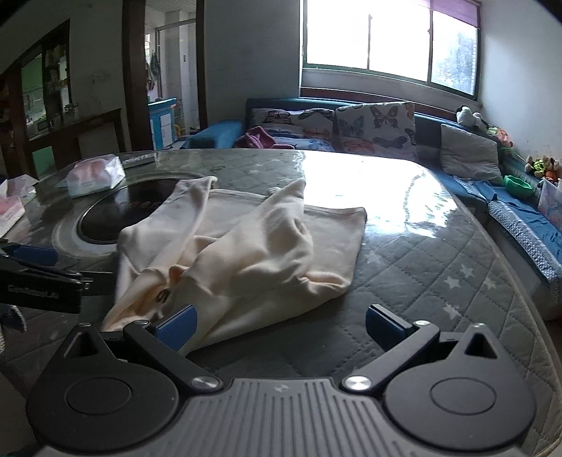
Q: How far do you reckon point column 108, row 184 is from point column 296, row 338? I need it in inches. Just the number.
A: 19.5
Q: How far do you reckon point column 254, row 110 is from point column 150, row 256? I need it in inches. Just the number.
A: 71.9
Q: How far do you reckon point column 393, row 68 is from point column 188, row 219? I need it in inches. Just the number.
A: 114.3
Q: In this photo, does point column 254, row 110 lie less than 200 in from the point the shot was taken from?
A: yes
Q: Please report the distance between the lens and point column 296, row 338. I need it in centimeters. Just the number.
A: 20.5
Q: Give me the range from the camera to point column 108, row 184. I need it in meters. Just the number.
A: 0.453
